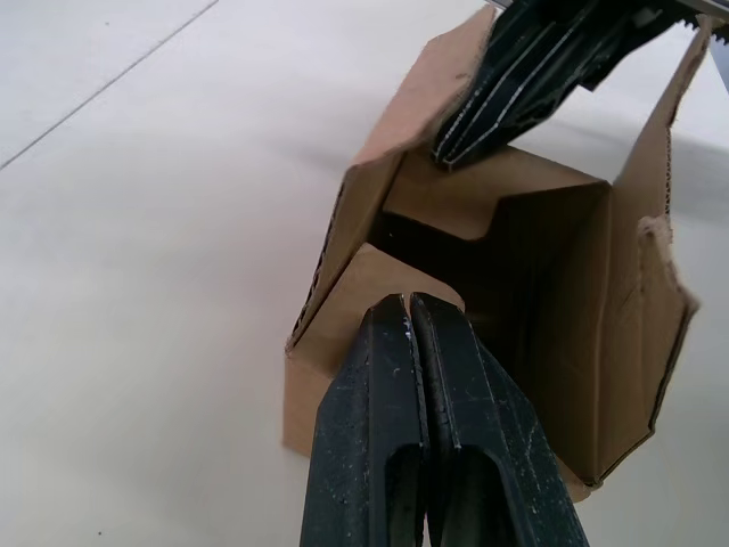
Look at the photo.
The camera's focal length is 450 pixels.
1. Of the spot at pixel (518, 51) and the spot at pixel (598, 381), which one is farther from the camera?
The spot at pixel (518, 51).
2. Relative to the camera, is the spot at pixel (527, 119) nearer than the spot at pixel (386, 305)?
No.
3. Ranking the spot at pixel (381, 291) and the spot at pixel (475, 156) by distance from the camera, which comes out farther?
The spot at pixel (475, 156).
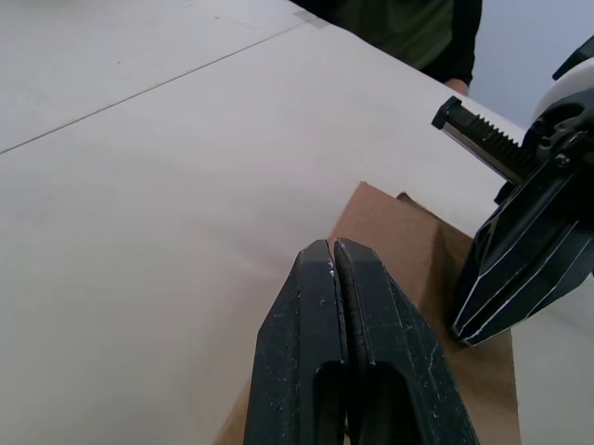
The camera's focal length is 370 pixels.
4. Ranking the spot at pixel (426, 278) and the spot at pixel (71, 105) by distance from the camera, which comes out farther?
The spot at pixel (71, 105).
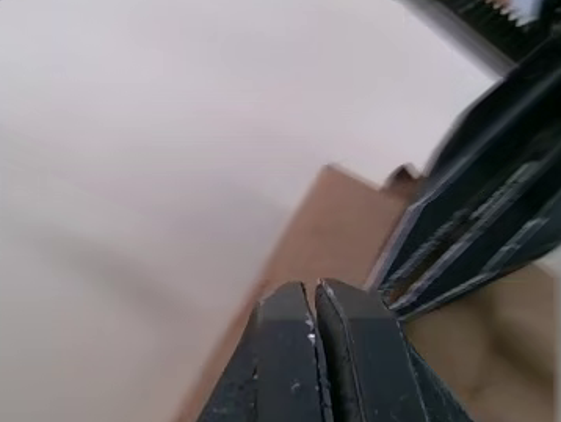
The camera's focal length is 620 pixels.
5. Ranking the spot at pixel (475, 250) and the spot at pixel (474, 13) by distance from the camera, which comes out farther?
The spot at pixel (474, 13).
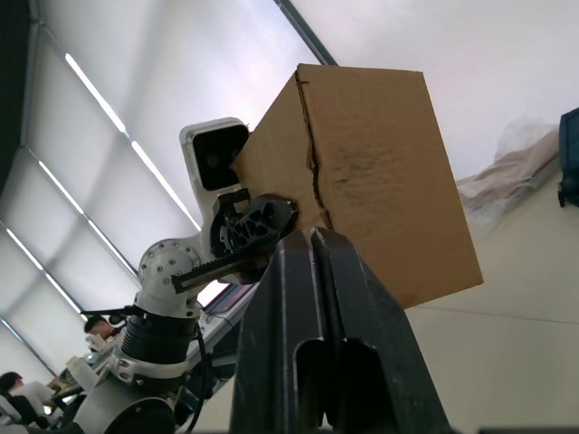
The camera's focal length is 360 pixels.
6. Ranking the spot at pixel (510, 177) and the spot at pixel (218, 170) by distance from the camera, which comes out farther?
The spot at pixel (510, 177).
